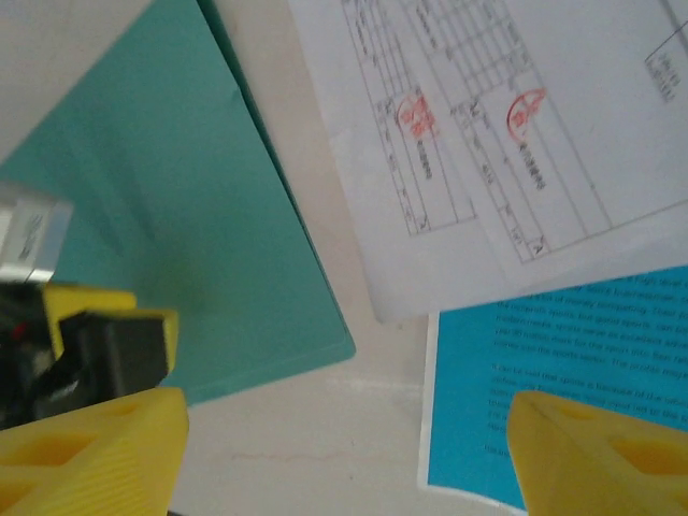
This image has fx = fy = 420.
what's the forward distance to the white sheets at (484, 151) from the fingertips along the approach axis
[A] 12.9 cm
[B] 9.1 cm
[A]
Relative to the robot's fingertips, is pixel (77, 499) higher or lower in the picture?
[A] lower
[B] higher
[A]
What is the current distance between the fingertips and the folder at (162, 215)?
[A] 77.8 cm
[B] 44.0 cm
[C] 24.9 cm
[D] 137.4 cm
[C]
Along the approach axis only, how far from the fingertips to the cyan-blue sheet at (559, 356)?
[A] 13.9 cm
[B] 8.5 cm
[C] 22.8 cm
[B]
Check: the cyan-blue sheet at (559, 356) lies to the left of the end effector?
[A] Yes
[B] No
[B]
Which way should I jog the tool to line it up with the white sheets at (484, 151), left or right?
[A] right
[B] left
[A]
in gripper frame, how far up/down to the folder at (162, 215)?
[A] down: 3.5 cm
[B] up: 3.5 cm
[A]
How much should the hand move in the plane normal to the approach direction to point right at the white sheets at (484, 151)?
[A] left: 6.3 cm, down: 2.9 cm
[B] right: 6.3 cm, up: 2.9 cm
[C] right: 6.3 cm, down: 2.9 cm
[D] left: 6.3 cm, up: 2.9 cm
[B]
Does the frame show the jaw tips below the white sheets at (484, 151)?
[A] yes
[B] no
[A]
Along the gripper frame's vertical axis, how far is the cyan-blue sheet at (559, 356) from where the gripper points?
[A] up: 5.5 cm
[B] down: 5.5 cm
[B]
